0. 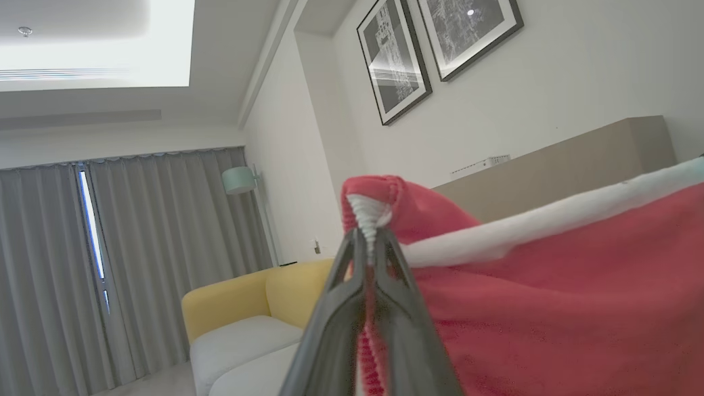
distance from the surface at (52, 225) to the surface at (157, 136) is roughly 4 feet
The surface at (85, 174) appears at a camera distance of 10 feet.
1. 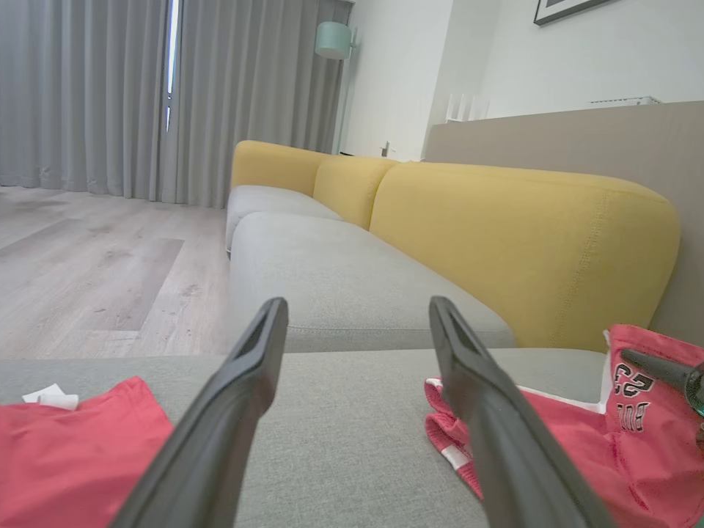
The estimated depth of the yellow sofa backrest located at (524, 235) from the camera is 3 feet.
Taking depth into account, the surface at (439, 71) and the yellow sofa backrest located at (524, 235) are 4 feet apart.
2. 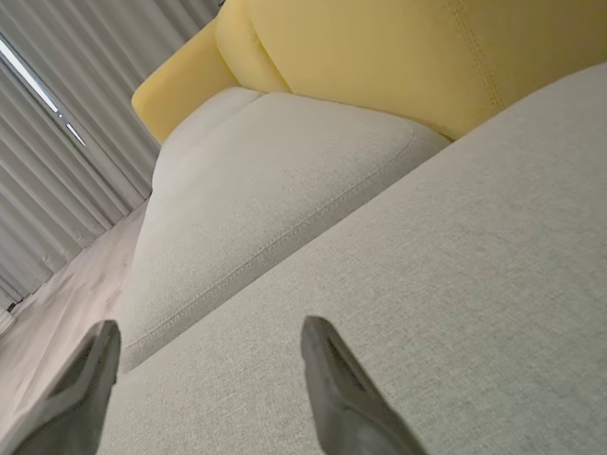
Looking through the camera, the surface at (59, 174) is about 11 feet away.
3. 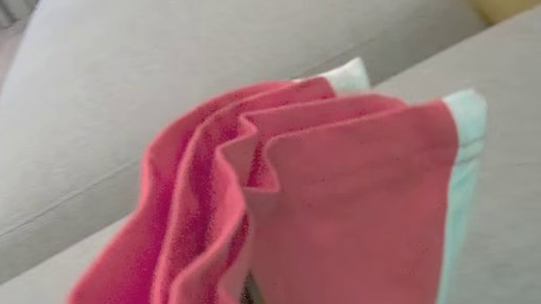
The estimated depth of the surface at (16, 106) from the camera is 2 feet.
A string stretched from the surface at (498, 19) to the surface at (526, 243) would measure 1 foot.
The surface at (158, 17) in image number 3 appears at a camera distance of 2 feet.
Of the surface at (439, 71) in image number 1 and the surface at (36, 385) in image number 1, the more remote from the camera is the surface at (439, 71) in image number 1.
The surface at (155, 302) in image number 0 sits 10 feet from the camera.
